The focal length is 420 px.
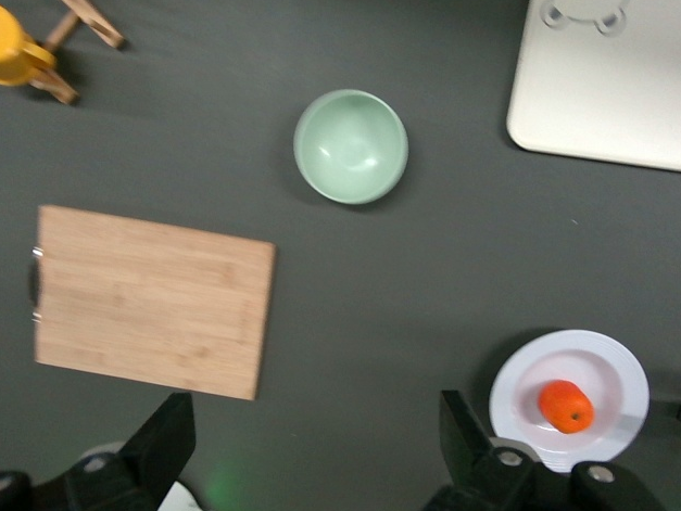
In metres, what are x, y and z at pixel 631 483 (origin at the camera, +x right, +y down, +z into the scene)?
(0.066, 0.051, 0.093)

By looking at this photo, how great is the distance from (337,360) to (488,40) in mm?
485

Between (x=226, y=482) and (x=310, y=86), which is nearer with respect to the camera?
(x=310, y=86)

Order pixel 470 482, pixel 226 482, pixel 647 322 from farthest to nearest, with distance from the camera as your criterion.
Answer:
pixel 226 482 > pixel 647 322 > pixel 470 482

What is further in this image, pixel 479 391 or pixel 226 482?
pixel 226 482

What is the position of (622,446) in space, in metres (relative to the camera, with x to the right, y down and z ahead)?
(0.408, 0.277, 0.597)

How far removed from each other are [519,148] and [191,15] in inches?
18.48

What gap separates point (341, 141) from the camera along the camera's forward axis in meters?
0.561

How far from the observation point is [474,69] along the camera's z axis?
0.550m

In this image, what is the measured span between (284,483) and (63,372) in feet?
1.255

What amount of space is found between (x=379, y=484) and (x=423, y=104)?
0.571 m

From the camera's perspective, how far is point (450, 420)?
0.131m

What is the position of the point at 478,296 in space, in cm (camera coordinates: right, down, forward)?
(19.7, 5.9, 59.9)

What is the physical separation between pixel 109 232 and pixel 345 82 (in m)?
0.388

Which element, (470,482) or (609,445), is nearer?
(470,482)

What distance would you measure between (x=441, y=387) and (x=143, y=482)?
22.33 inches

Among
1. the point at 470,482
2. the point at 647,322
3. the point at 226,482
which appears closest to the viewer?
the point at 470,482

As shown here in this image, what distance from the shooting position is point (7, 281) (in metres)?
0.624

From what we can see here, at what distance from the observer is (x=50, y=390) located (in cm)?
65.0

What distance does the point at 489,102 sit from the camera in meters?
0.555

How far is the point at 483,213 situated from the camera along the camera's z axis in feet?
1.901

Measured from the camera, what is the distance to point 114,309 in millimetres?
612

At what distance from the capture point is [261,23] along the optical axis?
0.552 m
